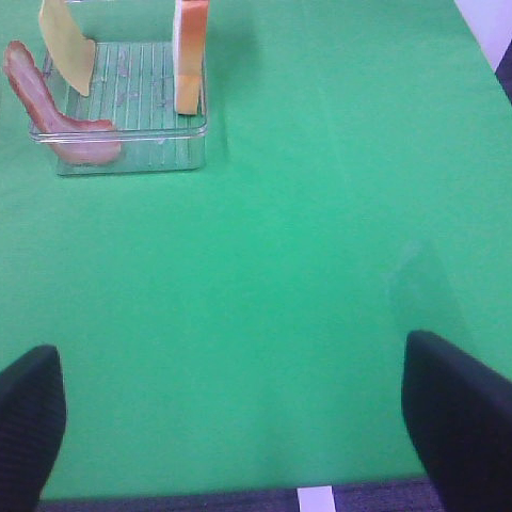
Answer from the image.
- If this photo were turned upside down, would the bacon strip located at (27, 80) show up to the left or right of the bread slice located at (190, 18)?
= right
- A vertical line starts at the photo's centre and slides sideways. To reach a side edge without ever crossing the bacon strip located at (27, 80), which way should it slide, left or right?
= right
